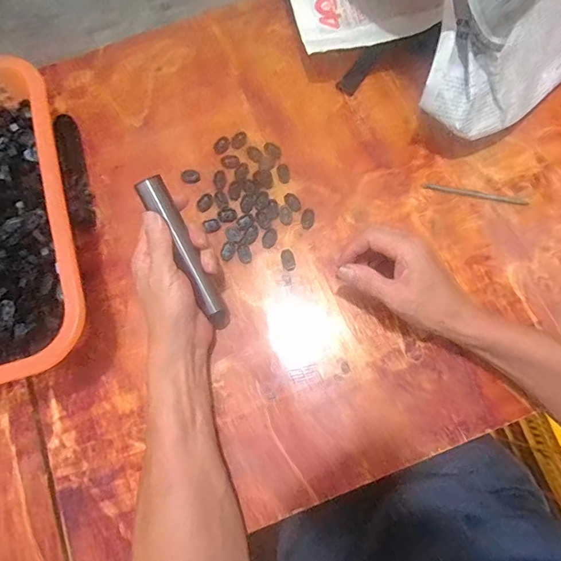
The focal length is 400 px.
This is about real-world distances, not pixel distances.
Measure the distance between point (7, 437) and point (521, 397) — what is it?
498 millimetres

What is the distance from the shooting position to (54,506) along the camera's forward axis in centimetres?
37.0

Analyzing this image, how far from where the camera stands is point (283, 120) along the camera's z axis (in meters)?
0.487

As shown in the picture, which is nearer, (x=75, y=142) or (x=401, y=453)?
(x=401, y=453)

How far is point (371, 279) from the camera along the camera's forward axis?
0.367 metres

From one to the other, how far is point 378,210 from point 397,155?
0.246ft

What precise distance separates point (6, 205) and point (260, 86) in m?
0.315

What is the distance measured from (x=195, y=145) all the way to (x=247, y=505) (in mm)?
386

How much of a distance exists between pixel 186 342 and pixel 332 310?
15.2 cm

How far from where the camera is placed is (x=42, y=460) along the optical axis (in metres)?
0.383

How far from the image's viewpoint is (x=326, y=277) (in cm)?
43.0

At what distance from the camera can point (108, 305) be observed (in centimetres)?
42.6

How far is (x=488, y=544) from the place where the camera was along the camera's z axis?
1.341 feet

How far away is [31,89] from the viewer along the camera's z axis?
1.322 ft

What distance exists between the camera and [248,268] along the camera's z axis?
0.435 metres

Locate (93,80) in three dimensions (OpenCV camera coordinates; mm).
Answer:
(-235, -251, 507)

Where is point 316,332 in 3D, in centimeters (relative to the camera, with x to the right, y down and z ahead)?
(3.7, 5.3, 41.4)

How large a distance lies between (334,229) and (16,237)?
32.7 centimetres

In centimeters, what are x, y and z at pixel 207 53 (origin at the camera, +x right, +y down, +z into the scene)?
(-9.4, -29.2, 51.8)

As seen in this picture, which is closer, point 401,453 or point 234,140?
point 401,453

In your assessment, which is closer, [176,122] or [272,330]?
[272,330]
